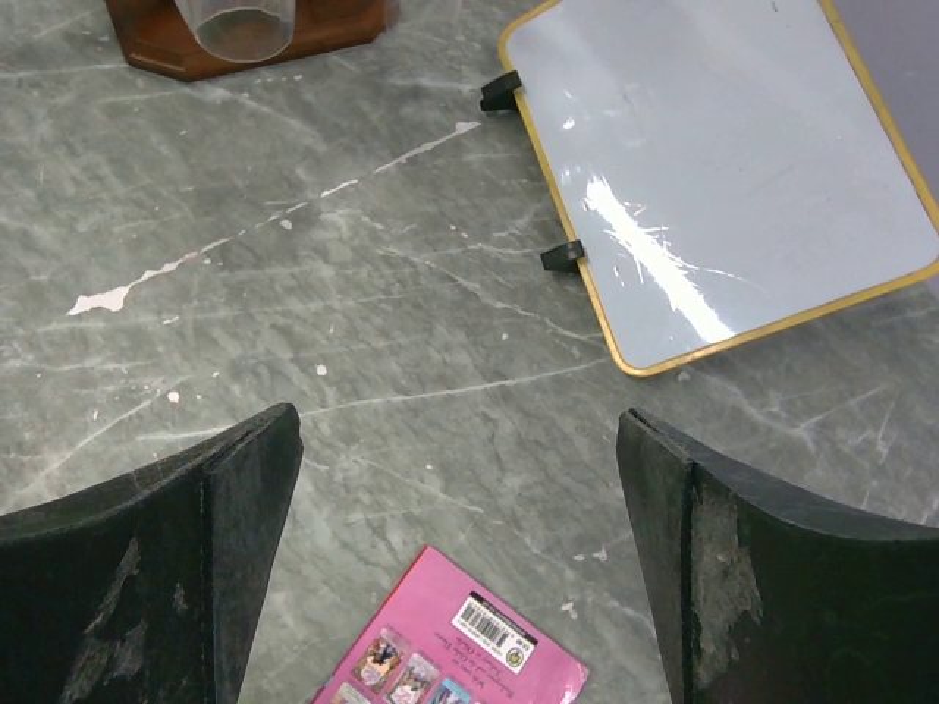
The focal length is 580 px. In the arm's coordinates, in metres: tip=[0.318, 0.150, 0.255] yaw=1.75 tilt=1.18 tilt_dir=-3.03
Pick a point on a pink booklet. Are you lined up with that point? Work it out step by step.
Pink booklet: at (445, 644)
Spot straight below the gripper: (413, 478)
Gap right in the image ≈ 0.024 m
Gap up in the image ≈ -0.100 m
Image right, in the arm's axes = (cos(yaw), sin(yaw)) = (cos(1.75), sin(1.75)) = (-0.178, 0.984)
Image up, in the arm's axes = (-sin(yaw), cos(yaw)) = (-0.984, -0.178)
Move = gap right × image right + gap up × image up = 0.024 × (-0.178, 0.984) + (-0.100) × (-0.984, -0.178) = (0.094, 0.041) m
Target = tip + move = (0.318, 0.150) + (0.094, 0.041) = (0.412, 0.191) m
Length of the move = √(0.094² + 0.041²) = 0.103 m
Lined up (within 0.02 m)? 0.103 ≥ 0.02, so no
